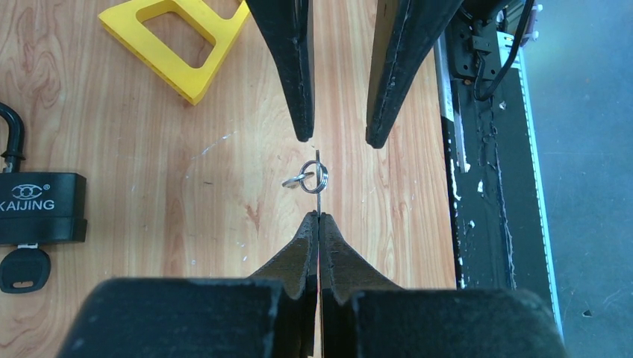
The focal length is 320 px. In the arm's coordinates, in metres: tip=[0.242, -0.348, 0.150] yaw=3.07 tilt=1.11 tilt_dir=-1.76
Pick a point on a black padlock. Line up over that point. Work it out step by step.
Black padlock: pixel (42, 197)
Going straight down, the gripper lands at: (278, 232)
Error right in the picture ≈ -0.162 m
Error up in the picture ≈ 0.017 m
Picture right, in the arm's axes = (cos(yaw), sin(yaw)) = (cos(3.07), sin(3.07)) = (-0.997, 0.072)
Picture up, in the arm's axes = (-sin(yaw), cos(yaw)) = (-0.072, -0.997)
Move = error right · picture right + error up · picture up = -0.162 · (-0.997, 0.072) + 0.017 · (-0.072, -0.997) = (0.160, -0.029) m
Goal = tip + move = (0.242, -0.348) + (0.160, -0.029) = (0.402, -0.377) m
Length of the move = √(0.160² + (-0.029)²) = 0.163 m
Lined up before moving (within 0.02 m)? 0.163 ≥ 0.02, so no
